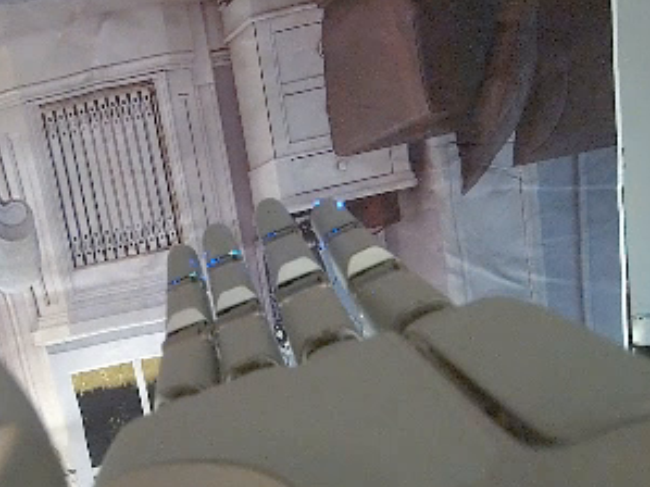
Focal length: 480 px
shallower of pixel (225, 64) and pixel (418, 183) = pixel (225, 64)
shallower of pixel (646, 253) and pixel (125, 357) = pixel (125, 357)
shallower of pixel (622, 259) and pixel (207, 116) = pixel (207, 116)
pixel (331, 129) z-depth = 62.8 centimeters
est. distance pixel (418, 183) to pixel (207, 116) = 28.7 centimeters
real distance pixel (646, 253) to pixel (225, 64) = 177.4 centimeters
